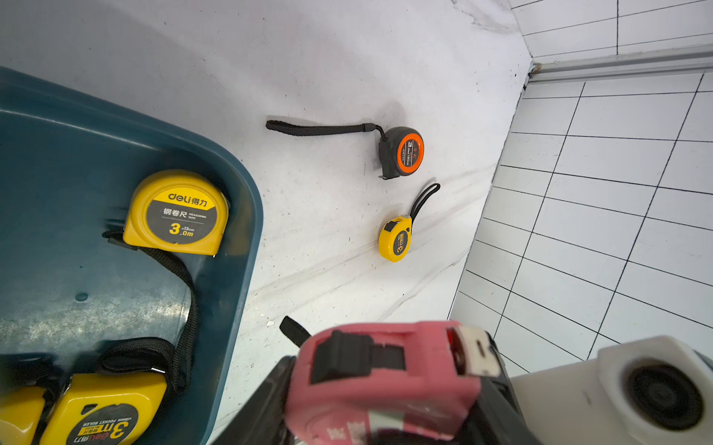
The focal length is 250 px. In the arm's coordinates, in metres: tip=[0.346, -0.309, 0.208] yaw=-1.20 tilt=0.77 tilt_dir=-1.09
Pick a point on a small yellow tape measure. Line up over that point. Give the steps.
Small yellow tape measure: at (394, 237)
Where the gripper would land: (244, 247)
Offset right in the picture ≈ 0.200 m
Offset up in the picture ≈ -0.067 m (as if seen from straight overhead; perspective puts the point's pixel above the landing spot)
Picture right, in the arm's axes = (cos(yaw), sin(yaw)) = (cos(-1.20), sin(-1.20)) = (0.362, -0.932)
Picture up, in the arm's axes = (-sin(yaw), cos(yaw)) = (0.932, 0.362)
Move = offset right × picture right + offset up × picture up = 0.200 × (0.362, -0.932) + (-0.067) × (0.932, 0.362) = (0.010, -0.211) m
New position = tip + move = (0.346, -0.309) + (0.010, -0.211) = (0.356, -0.520) m
Length of the move = √(0.010² + (-0.211)²) = 0.211 m
Lined up before moving (within 0.02 m)? 0.211 ≥ 0.02, so no
